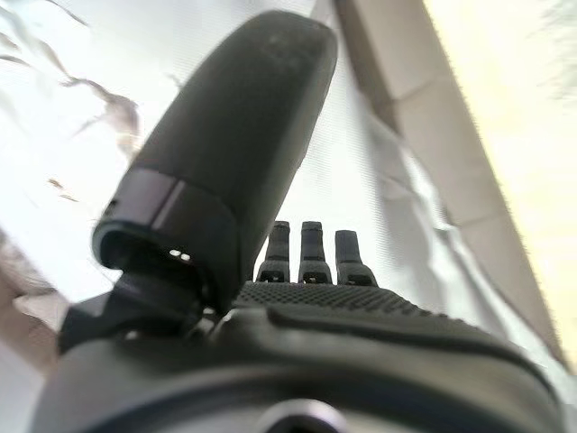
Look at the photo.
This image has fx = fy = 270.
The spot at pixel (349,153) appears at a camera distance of 38.8 centimeters.
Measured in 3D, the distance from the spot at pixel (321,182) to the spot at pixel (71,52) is 36.9 centimeters.
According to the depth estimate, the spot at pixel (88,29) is 33.9 centimeters from the camera.
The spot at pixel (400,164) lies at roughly 43.5 centimeters from the camera.
